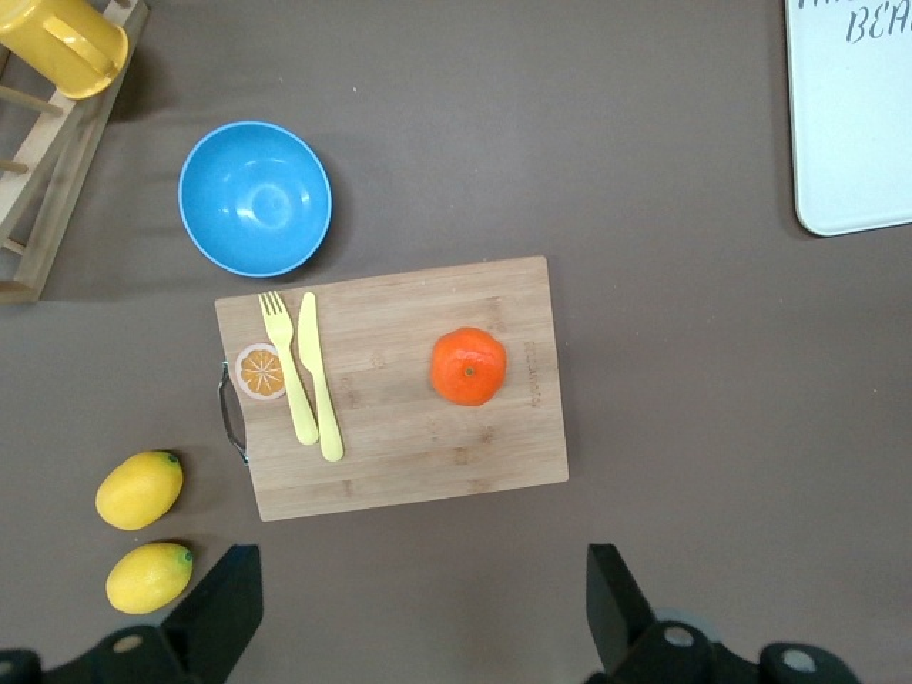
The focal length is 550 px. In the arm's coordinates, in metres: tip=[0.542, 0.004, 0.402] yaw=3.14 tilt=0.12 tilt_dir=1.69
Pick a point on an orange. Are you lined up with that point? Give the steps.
Orange: at (466, 356)
Where the gripper would land: (444, 337)
Error right in the image ≈ 0.021 m
Error up in the image ≈ -0.015 m
Image right, in the arm's axes = (cos(yaw), sin(yaw)) = (cos(3.14), sin(3.14)) = (-1.000, 0.002)
Image up, in the arm's axes = (-sin(yaw), cos(yaw)) = (-0.002, -1.000)
Move = error right × image right + error up × image up = 0.021 × (-1.000, 0.002) + (-0.015) × (-0.002, -1.000) = (-0.021, 0.015) m
Target = tip + move = (0.542, 0.004) + (-0.021, 0.015) = (0.521, 0.019) m
Distance to move = √((-0.021)² + 0.015²) = 0.026 m
Lined up (within 0.02 m)? 0.026 ≥ 0.02, so no
